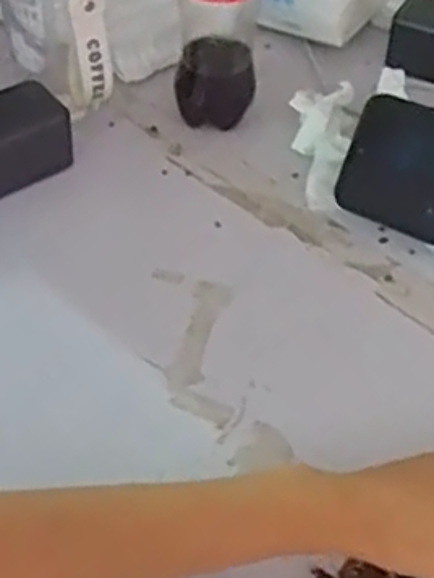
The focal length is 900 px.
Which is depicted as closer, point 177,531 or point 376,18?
point 177,531

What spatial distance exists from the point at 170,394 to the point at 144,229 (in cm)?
13.2

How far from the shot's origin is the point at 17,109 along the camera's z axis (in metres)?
0.615

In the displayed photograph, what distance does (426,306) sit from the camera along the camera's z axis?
58.0cm

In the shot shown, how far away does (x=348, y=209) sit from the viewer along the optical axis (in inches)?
24.11

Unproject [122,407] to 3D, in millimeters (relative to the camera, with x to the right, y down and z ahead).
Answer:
(-53, 66, 512)

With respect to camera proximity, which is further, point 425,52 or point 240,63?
point 425,52

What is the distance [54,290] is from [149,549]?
0.685 ft

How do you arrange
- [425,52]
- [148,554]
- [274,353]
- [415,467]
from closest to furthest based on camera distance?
[148,554], [415,467], [274,353], [425,52]

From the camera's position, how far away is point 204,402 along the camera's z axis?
0.518 m

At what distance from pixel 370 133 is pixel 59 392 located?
0.262 metres

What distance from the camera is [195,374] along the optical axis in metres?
0.530

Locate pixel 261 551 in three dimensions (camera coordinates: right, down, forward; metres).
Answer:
(0.020, 0.118, 0.417)

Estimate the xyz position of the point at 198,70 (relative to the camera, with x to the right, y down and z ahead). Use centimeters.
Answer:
(-1.3, -15.7, 63.9)

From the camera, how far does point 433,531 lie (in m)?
0.421

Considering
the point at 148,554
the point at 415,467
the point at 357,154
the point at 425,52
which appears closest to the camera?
the point at 148,554

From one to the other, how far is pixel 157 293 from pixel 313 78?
0.865 feet

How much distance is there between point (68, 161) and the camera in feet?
2.076

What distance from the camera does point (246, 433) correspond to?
51.0 centimetres

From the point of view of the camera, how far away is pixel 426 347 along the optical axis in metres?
0.558

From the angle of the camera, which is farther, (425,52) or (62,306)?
(425,52)

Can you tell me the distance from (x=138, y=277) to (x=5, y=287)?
0.083m

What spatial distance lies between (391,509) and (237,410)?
0.396 feet
